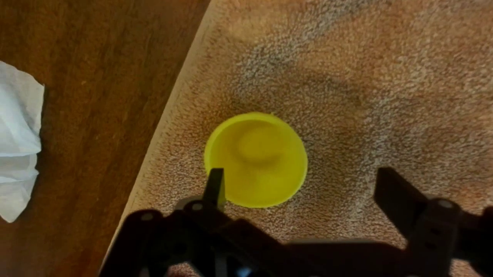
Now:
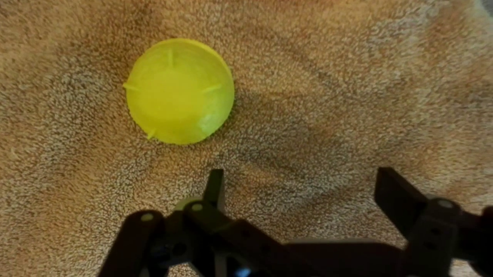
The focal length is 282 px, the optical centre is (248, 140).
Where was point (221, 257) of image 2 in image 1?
on the gripper
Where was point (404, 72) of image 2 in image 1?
out of view
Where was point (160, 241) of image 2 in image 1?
on the gripper
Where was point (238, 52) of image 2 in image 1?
[453, 71]
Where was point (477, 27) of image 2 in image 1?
out of view
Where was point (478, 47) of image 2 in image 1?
out of view
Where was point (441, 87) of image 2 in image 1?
out of view
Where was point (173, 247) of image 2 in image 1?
on the gripper
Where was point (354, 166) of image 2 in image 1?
out of view
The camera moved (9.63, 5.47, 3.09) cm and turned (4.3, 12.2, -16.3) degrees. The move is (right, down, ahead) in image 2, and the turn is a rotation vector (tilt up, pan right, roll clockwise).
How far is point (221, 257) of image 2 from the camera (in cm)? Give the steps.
Match in image 1: it moves with the camera, so can't triangulate
Estimated depth: about 9.5 cm
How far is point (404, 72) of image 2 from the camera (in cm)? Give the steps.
Match in image 1: out of view, so can't triangulate
Estimated depth: about 17.1 cm
